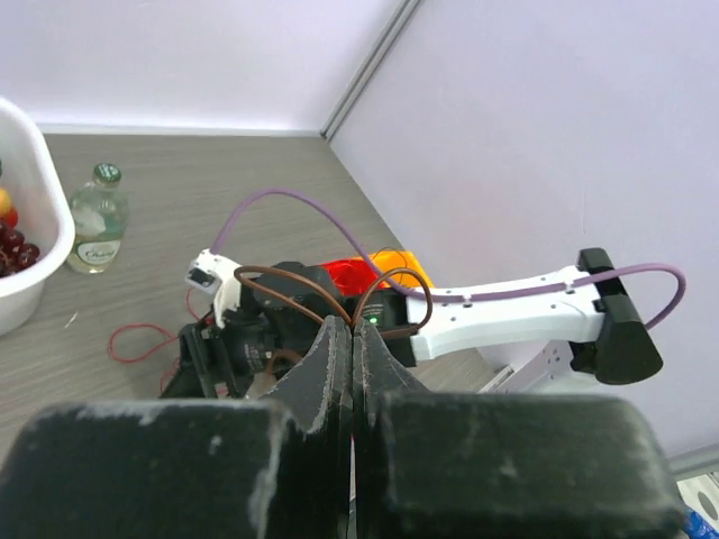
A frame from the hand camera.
what is distance of the spot at column 371, row 34 to the camera
Answer: 953 millimetres
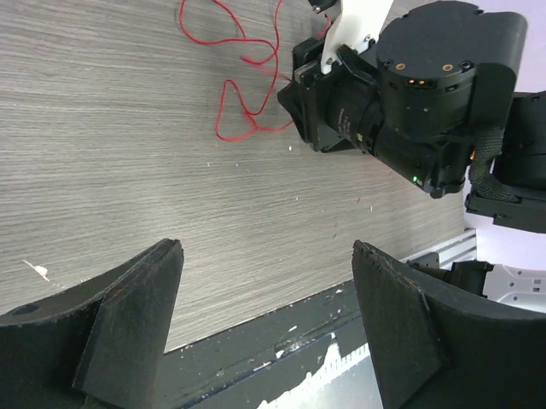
what is distance of the spot at column 485, row 25 to the camera
Answer: 158 millimetres
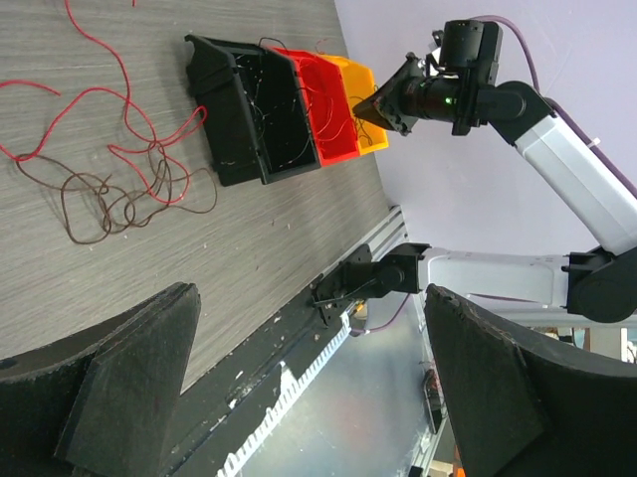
what is distance of the spot at column 391, row 45 to the camera
Answer: 795 millimetres
